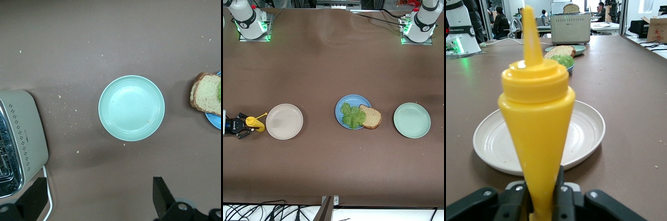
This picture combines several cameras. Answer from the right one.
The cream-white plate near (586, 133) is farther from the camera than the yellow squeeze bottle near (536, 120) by 20.0 cm.
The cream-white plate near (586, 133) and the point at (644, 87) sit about 27.4 cm from each other.
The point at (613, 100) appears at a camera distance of 39.8 cm.
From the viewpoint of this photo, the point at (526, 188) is 12.1 cm away.
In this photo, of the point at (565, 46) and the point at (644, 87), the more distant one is the point at (565, 46).
